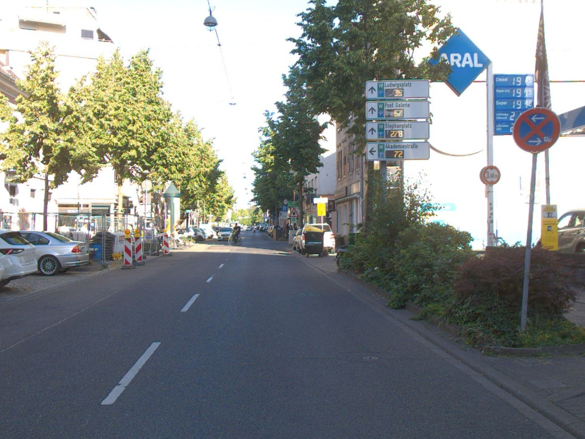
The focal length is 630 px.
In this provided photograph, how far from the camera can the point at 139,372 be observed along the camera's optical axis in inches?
263

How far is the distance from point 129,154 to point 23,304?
21.0 metres

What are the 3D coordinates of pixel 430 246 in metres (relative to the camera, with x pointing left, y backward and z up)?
(-2.71, -12.61, -0.50)

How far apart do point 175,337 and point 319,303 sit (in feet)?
14.8

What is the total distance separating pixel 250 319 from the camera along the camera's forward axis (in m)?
10.5

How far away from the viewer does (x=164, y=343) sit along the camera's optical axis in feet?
27.7

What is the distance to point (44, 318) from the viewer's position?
35.9 feet

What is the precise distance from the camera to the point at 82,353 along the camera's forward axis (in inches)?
308

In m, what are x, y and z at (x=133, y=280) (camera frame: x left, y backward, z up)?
(4.73, -18.69, -1.74)

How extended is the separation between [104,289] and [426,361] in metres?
10.7

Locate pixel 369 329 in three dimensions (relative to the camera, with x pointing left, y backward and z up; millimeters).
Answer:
(-1192, -9804, -1611)

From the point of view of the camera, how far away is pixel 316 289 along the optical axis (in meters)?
15.9

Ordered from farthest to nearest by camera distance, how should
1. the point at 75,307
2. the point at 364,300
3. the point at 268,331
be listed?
1. the point at 364,300
2. the point at 75,307
3. the point at 268,331

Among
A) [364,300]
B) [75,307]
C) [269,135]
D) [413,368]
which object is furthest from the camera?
[269,135]

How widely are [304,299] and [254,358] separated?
6.31 meters

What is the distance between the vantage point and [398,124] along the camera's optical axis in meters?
18.4

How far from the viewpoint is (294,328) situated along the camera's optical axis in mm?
9656

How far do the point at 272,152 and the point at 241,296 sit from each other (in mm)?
30716

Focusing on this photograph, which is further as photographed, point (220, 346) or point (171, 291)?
point (171, 291)

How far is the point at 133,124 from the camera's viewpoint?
1334 inches

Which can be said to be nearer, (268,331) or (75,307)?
(268,331)

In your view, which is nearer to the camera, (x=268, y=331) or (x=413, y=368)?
(x=413, y=368)

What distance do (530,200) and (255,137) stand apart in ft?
68.1
